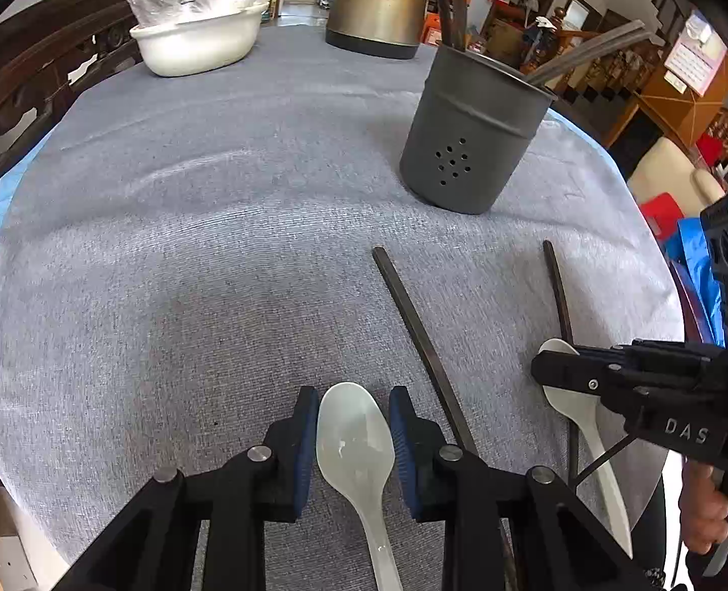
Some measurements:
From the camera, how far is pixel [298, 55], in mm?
Maybe 321 mm.

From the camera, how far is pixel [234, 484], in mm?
Maybe 62 mm.

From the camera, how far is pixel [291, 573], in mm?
Maybe 86 mm.

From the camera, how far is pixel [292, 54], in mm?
Maybe 321 mm.

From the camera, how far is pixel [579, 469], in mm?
Maybe 131 mm.

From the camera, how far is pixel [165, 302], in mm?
Maybe 130 mm.

